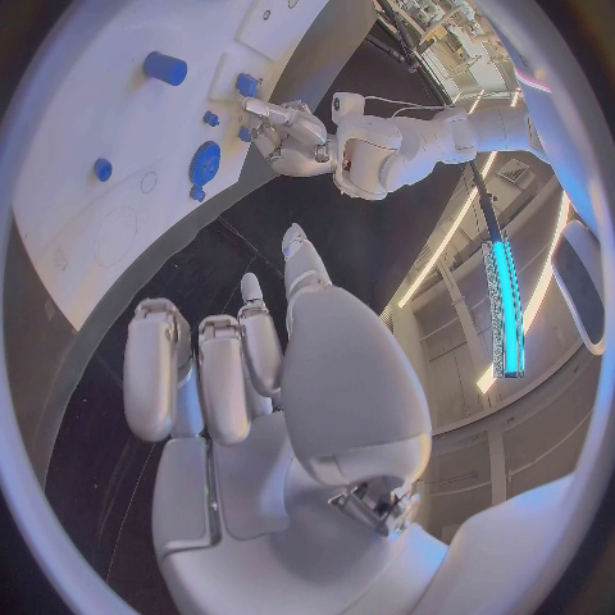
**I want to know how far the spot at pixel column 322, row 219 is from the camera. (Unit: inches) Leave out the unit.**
40.4

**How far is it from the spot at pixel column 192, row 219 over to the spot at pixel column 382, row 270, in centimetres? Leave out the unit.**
121.7

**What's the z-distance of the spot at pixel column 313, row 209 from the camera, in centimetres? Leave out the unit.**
99.5

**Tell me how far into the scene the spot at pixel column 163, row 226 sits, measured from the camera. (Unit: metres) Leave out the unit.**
0.209

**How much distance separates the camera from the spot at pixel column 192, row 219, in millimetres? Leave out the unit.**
293

